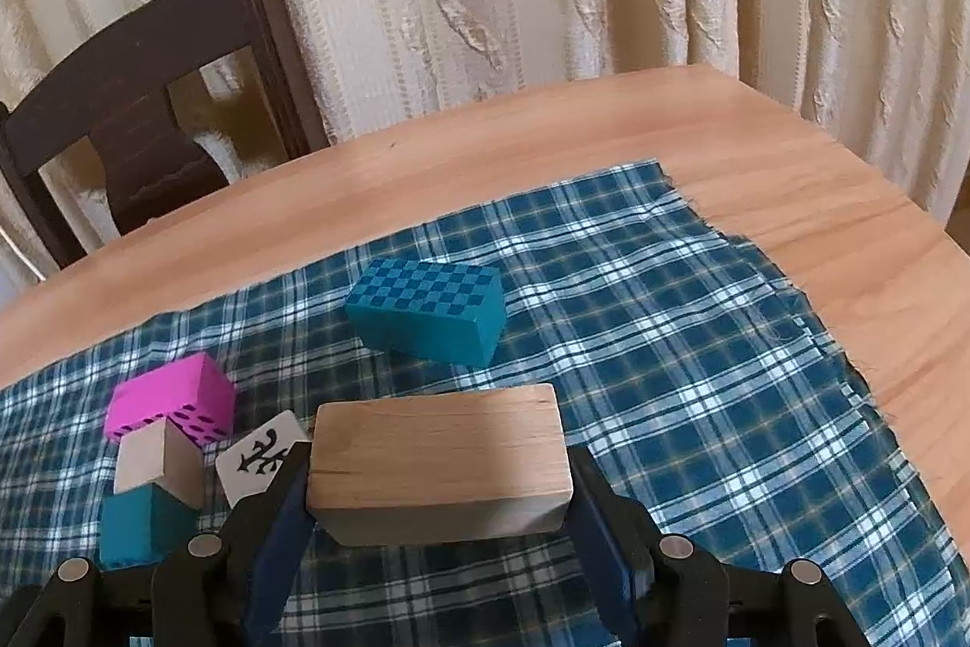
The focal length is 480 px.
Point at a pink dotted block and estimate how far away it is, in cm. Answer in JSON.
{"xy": [190, 391], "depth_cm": 18.0}
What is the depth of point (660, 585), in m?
0.07
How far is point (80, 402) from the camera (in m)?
0.23
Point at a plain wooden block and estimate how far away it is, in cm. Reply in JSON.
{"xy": [156, 454], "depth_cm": 16.0}
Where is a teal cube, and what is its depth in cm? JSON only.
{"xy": [438, 311], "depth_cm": 17.8}
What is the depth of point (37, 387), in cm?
25.4
